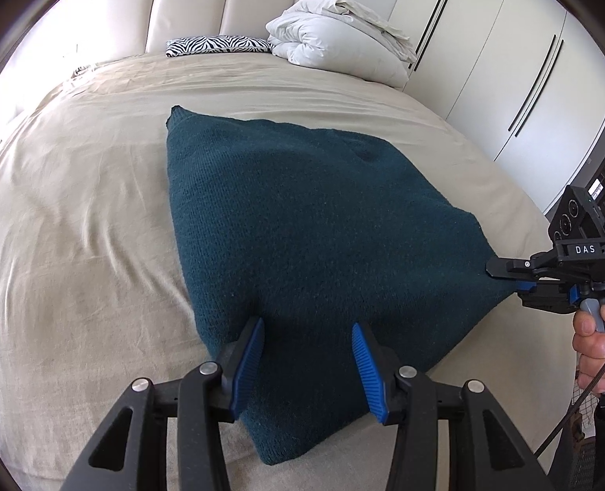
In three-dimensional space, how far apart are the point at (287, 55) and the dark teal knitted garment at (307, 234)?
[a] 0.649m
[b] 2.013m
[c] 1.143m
c
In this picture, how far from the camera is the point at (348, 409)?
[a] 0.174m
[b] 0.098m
b
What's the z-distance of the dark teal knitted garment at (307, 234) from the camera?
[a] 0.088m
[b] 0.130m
b
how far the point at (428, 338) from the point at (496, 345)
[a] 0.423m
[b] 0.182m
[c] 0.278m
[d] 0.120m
d
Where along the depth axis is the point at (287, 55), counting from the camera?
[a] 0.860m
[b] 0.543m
a
